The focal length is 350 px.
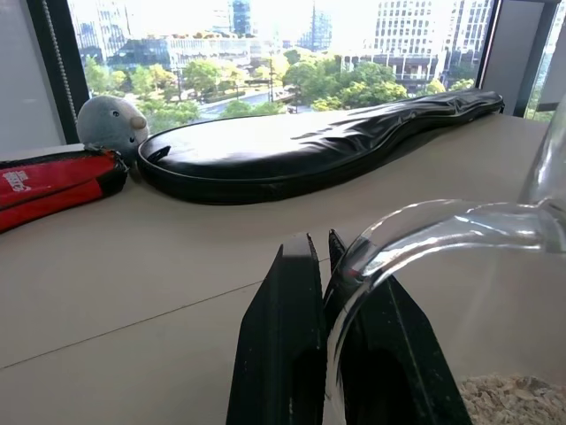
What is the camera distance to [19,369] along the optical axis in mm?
139

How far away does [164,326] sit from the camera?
6.38 inches

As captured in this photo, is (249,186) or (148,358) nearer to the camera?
(148,358)

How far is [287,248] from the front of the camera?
0.082 metres

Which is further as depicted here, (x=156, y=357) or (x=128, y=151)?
(x=128, y=151)

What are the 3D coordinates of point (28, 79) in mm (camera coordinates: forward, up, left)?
(581, 230, 445)

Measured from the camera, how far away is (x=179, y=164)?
0.296 m

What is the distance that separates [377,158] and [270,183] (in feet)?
0.432

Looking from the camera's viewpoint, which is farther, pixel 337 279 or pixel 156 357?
pixel 156 357

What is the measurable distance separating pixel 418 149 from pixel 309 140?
0.156m

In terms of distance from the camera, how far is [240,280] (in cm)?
19.3

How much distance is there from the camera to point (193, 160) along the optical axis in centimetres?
30.0

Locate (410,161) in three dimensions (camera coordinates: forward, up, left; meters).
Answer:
(0.385, 0.058, -0.133)

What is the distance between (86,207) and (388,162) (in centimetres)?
29.4

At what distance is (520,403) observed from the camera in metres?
0.122

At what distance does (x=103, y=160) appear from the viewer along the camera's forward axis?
31.0 cm

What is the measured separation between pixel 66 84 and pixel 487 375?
724 mm

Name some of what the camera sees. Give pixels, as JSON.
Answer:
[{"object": "mug", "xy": [485, 227]}, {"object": "window", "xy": [264, 34]}]
